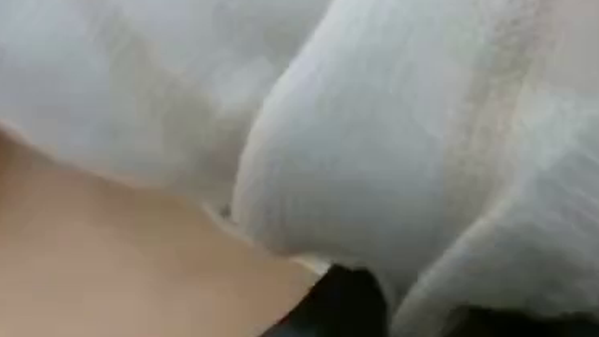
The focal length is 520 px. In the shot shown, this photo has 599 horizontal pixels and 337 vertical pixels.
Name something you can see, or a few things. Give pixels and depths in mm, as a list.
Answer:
- white towel (419, 283): 79 mm

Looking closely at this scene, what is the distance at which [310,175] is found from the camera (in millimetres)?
81

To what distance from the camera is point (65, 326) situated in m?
0.14

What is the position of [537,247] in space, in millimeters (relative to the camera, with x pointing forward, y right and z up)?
(70, 33, -11)

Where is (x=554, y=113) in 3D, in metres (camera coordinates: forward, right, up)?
(0.071, 0.037, 0.008)

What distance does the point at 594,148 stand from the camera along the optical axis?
0.07 m

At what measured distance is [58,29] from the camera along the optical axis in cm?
10.1

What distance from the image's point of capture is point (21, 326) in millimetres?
138

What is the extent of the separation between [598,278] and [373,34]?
0.05 meters

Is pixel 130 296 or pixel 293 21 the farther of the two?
pixel 130 296

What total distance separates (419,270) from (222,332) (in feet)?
0.27

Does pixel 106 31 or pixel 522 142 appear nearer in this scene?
pixel 522 142

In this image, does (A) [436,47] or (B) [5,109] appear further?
(B) [5,109]

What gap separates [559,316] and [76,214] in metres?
0.12

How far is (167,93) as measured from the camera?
0.320 ft

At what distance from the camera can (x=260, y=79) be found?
0.09 meters

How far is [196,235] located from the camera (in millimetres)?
151

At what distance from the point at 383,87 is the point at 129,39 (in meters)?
0.05
